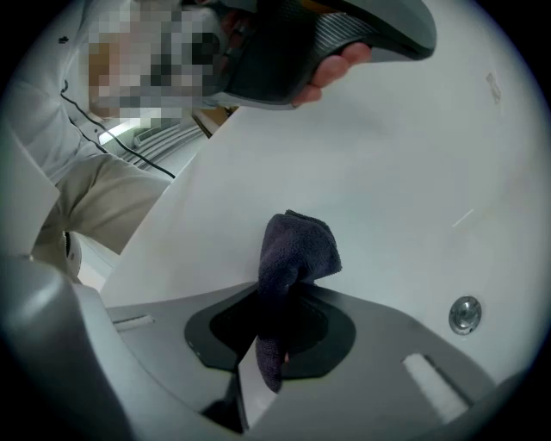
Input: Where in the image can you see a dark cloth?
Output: [296, 245]
